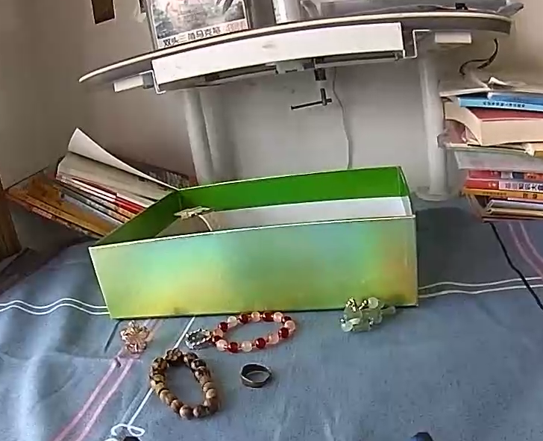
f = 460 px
Input: quick check: the spot at (225, 25) or the spot at (1, 176) closer to cam?
Output: the spot at (225, 25)
Input: How far is the spot at (60, 238) from where the picture was taken? Say it as you would aloud.
Output: twenty-nine inches
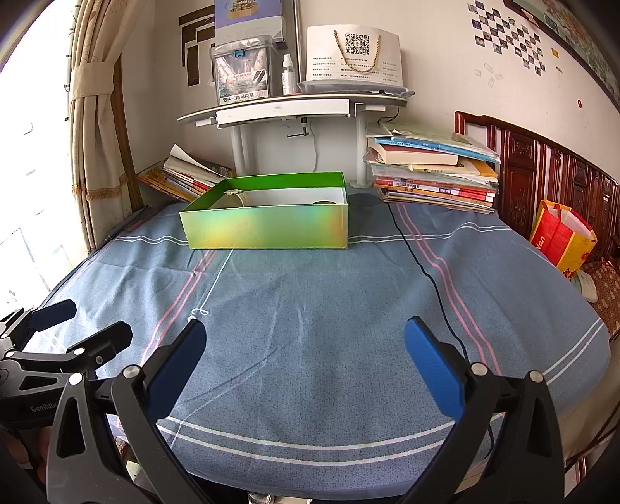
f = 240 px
Input: quick check: the spot at (449, 122) or the spot at (261, 281) closer to cam?
Output: the spot at (261, 281)
Input: How far is the spot at (178, 207) from where the picture was taken? Say it as you would aloud.
Output: twenty-three inches
